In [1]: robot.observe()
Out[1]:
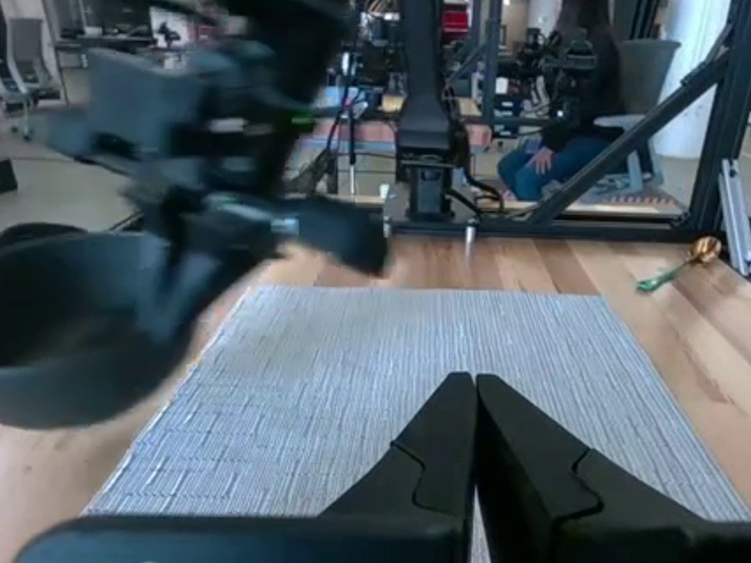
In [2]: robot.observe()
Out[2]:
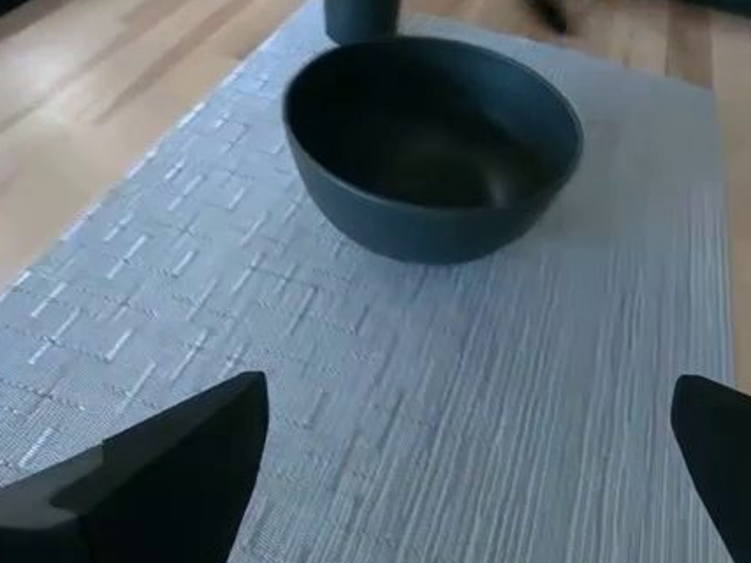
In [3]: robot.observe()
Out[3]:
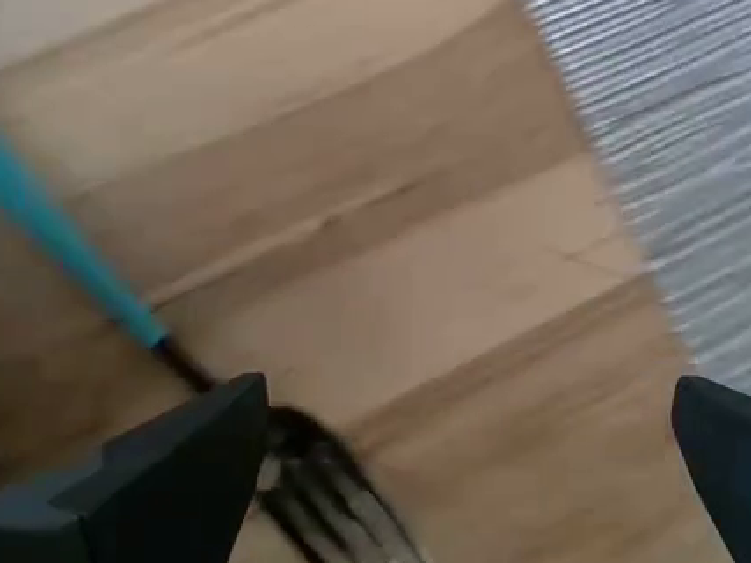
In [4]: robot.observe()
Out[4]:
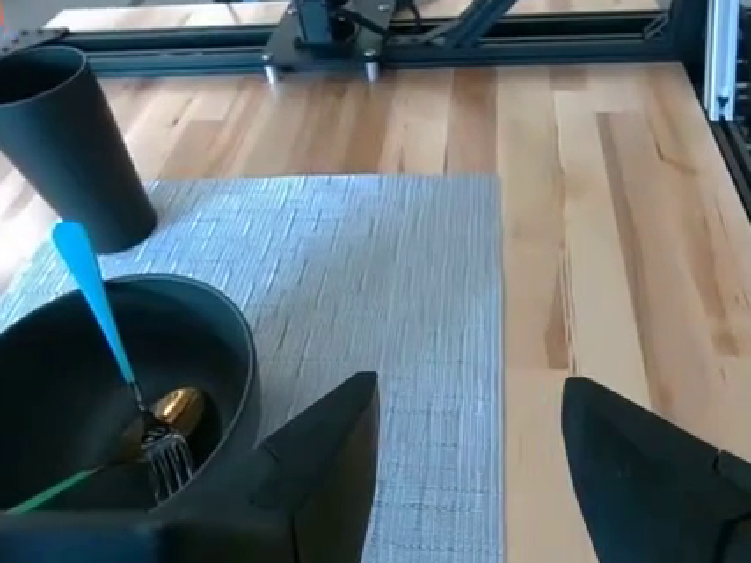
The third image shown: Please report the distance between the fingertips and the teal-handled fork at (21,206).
107 mm.
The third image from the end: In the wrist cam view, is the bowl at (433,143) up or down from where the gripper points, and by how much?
Up: 30 mm.
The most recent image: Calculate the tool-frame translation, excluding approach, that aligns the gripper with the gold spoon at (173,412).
Left: 150 mm; down: 104 mm.
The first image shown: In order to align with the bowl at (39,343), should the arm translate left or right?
Left.
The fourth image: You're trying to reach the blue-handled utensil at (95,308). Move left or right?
Left.
